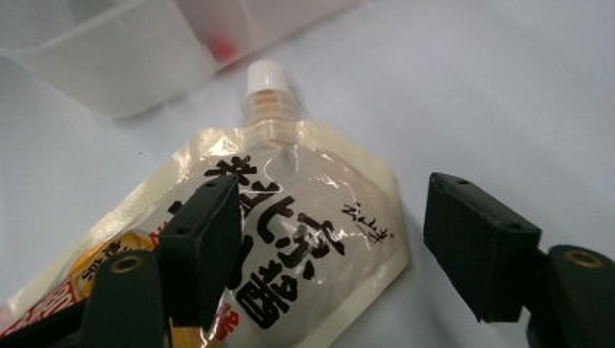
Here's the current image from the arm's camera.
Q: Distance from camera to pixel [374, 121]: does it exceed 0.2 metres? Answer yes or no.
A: No.
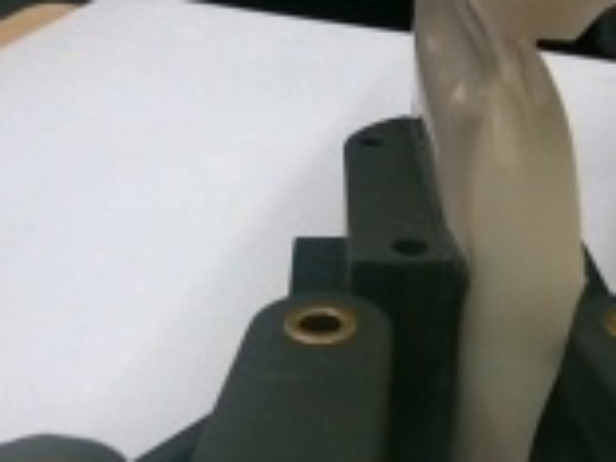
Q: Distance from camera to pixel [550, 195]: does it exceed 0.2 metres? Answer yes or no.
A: No.
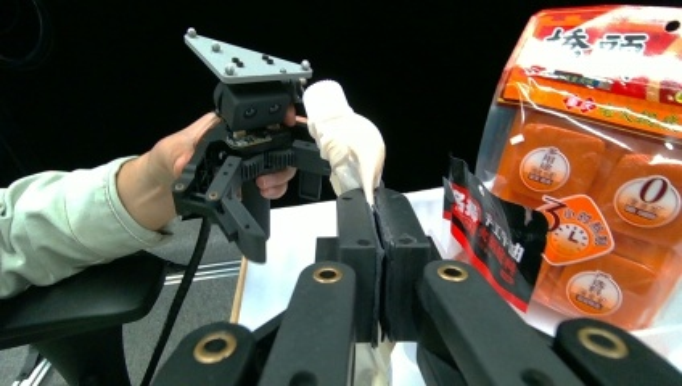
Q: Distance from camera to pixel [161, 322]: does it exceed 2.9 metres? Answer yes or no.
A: No.
